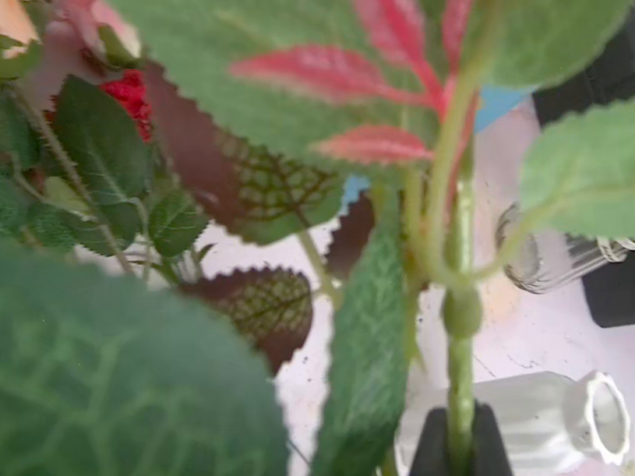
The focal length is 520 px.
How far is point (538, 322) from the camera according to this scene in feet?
1.949

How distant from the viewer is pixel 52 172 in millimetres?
309

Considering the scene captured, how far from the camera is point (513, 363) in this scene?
0.555 meters

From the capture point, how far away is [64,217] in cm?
32.4

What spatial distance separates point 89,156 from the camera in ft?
1.005

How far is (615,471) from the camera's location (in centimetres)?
60.6

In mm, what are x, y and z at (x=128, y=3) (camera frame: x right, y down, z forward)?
(-20, -25, 62)

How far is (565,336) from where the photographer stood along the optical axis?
0.616 metres

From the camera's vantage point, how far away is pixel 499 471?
0.079 m

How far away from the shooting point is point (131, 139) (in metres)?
0.307
